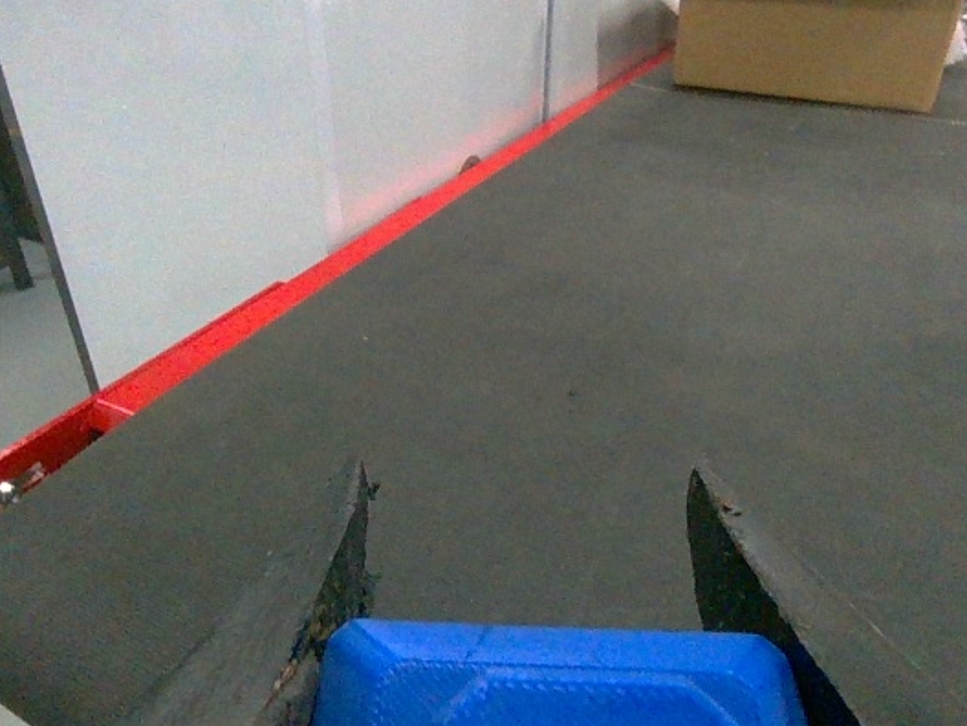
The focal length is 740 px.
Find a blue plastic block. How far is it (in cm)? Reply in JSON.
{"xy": [402, 681], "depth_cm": 6.3}
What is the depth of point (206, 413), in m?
0.55
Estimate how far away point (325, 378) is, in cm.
58.6
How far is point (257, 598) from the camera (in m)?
0.07
